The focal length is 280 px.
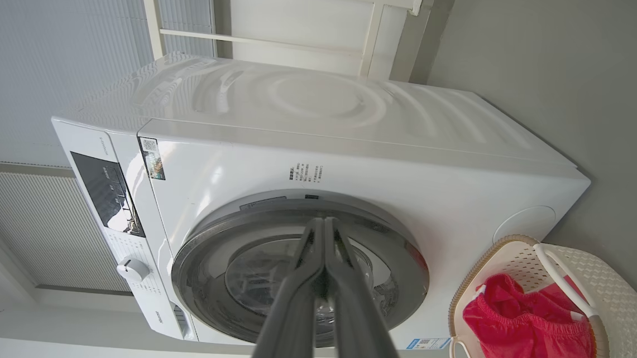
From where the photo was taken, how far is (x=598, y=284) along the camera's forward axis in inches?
12.79

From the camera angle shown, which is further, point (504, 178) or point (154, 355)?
point (154, 355)

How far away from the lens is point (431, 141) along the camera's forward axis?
1.526 feet

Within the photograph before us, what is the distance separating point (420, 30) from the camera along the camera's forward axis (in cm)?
110.9

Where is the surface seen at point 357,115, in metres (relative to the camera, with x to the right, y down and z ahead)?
(0.072, -0.119, 0.530)

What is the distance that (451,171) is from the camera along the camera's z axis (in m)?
0.417

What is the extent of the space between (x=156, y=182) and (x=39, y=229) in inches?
73.99

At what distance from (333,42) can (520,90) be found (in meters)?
0.854

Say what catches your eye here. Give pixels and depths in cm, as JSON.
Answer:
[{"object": "machine", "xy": [460, 198], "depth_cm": 44.6}]

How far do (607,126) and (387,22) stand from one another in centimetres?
100.7

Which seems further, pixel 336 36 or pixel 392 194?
pixel 336 36

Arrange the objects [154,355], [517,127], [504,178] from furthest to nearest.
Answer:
[154,355] → [517,127] → [504,178]

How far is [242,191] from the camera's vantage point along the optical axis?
431 millimetres

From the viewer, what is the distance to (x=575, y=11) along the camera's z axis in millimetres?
535

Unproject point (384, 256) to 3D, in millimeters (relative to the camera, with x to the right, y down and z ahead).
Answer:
(114, 136, 472)

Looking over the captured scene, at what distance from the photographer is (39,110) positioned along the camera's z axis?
4.369ft

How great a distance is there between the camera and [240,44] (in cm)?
128.3

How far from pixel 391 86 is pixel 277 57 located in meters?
0.746
